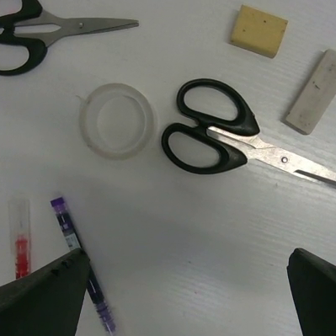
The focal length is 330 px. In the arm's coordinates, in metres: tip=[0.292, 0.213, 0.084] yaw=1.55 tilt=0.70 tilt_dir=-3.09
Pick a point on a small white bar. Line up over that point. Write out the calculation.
Small white bar: pixel (320, 80)
Where the gripper would land: (196, 217)
Offset right in the picture ≈ 0.082 m
Offset up in the picture ≈ 0.094 m
Picture right, in the arm's axes = (cos(yaw), sin(yaw)) = (cos(1.55), sin(1.55)) = (0.021, 1.000)
Picture up, in the arm's axes = (-sin(yaw), cos(yaw)) = (-1.000, 0.021)
Move = offset right × picture right + offset up × picture up = 0.082 × (0.021, 1.000) + 0.094 × (-1.000, 0.021) = (-0.092, 0.084) m
Goal = tip + move = (0.292, 0.213) + (-0.092, 0.084) = (0.200, 0.297) m
Distance to move = √((-0.092)² + 0.084²) = 0.125 m
Lined up before the move (within 0.02 m)? 0.125 ≥ 0.02, so no
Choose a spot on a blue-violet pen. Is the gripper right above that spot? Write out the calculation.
Blue-violet pen: pixel (95, 291)
Where the gripper would land: (196, 217)
Offset right in the picture ≈ -0.078 m
Offset up in the picture ≈ -0.057 m
Picture right, in the arm's axes = (cos(yaw), sin(yaw)) = (cos(1.55), sin(1.55)) = (0.021, 1.000)
Picture up, in the arm's axes = (-sin(yaw), cos(yaw)) = (-1.000, 0.021)
Move = offset right × picture right + offset up × picture up = -0.078 × (0.021, 1.000) + (-0.057) × (-1.000, 0.021) = (0.055, -0.079) m
Goal = tip + move = (0.292, 0.213) + (0.055, -0.079) = (0.347, 0.134) m
Distance to move = √(0.055² + (-0.079)²) = 0.096 m
Lined up (within 0.02 m)? 0.096 ≥ 0.02, so no
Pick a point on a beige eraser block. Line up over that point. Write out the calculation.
Beige eraser block: pixel (259, 31)
Where the gripper would land: (196, 217)
Offset right in the picture ≈ 0.041 m
Offset up in the picture ≈ 0.124 m
Picture right, in the arm's axes = (cos(yaw), sin(yaw)) = (cos(1.55), sin(1.55)) = (0.021, 1.000)
Picture up, in the arm's axes = (-sin(yaw), cos(yaw)) = (-1.000, 0.021)
Move = offset right × picture right + offset up × picture up = 0.041 × (0.021, 1.000) + 0.124 × (-1.000, 0.021) = (-0.123, 0.044) m
Goal = tip + move = (0.292, 0.213) + (-0.123, 0.044) = (0.169, 0.257) m
Distance to move = √((-0.123)² + 0.044²) = 0.131 m
Lined up before the move (within 0.02 m)? 0.131 ≥ 0.02, so no
